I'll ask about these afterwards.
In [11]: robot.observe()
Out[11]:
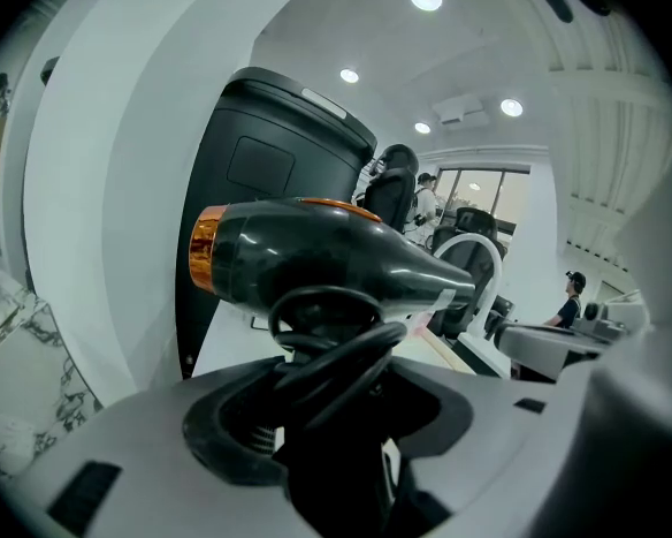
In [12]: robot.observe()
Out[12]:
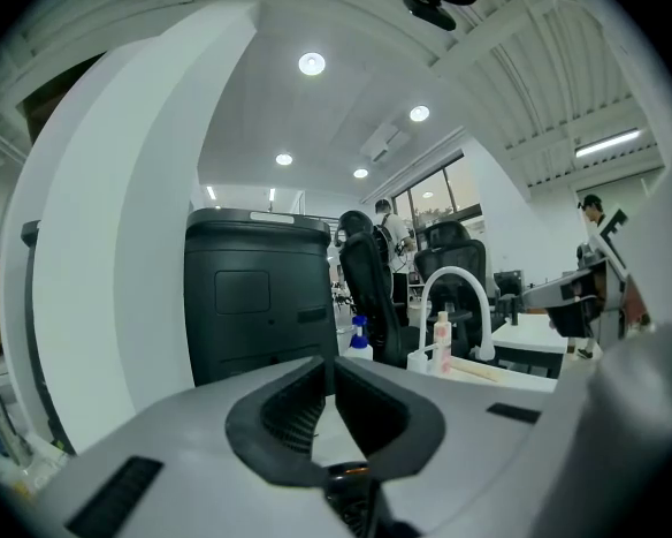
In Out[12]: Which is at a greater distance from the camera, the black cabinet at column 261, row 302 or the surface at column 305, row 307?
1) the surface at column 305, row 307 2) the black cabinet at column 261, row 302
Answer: 1) the surface at column 305, row 307
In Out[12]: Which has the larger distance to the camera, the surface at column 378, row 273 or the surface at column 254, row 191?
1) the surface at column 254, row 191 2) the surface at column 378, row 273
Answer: 1) the surface at column 254, row 191
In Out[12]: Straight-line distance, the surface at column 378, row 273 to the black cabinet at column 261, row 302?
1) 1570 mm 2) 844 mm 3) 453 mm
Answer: 3) 453 mm
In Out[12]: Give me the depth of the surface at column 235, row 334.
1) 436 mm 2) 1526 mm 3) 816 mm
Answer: 1) 436 mm
